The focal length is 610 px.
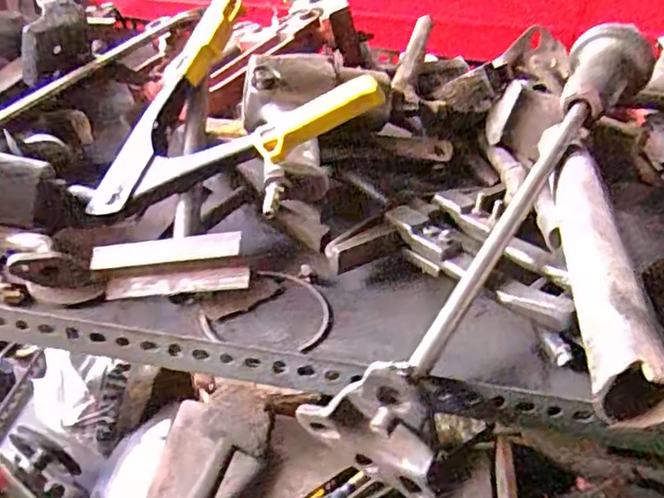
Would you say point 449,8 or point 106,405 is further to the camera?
point 449,8

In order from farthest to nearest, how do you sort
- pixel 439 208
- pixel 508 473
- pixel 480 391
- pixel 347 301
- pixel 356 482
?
1. pixel 508 473
2. pixel 356 482
3. pixel 439 208
4. pixel 347 301
5. pixel 480 391

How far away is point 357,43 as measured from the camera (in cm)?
73.1

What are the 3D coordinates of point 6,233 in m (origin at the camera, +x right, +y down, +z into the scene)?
(-0.267, -0.012, 0.485)

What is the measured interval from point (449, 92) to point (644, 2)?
1533 mm

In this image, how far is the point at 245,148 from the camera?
474 millimetres

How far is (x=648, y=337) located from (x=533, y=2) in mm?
1726

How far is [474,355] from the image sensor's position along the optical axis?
0.460 metres

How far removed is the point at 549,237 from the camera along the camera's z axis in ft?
1.769

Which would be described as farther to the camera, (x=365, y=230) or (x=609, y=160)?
(x=609, y=160)

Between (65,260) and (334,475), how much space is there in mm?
422

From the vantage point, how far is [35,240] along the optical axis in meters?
0.468

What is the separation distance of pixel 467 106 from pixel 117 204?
0.385 meters

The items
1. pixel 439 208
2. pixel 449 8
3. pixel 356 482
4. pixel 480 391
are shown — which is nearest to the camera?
pixel 480 391

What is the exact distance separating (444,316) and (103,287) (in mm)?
257

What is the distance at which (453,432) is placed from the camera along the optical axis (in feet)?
2.533

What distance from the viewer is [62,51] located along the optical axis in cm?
67.2

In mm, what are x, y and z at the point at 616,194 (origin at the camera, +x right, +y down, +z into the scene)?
(311, -60, 675)

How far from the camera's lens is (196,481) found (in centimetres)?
70.1

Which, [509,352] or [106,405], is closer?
[509,352]

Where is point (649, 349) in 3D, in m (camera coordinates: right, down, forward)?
(0.169, 0.053, 0.330)

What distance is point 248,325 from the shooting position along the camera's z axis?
0.462m

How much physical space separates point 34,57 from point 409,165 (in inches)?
16.95
